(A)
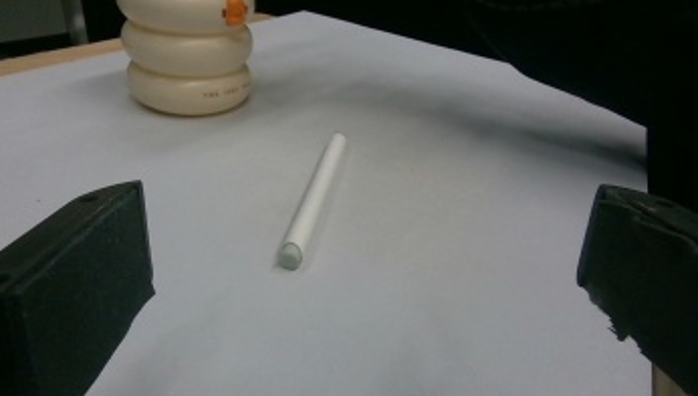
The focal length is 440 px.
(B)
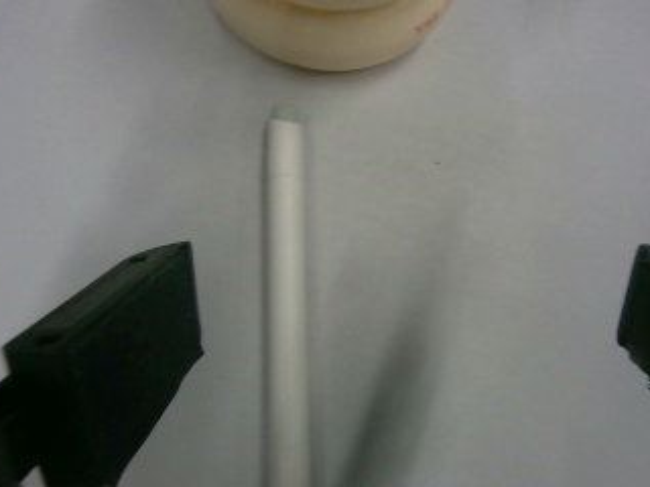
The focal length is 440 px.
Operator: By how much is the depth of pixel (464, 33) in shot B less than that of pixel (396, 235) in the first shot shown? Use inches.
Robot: 2.8in
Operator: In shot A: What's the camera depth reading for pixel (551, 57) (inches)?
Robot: 13.3in
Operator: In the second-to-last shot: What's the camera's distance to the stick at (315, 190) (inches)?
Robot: 10.5in
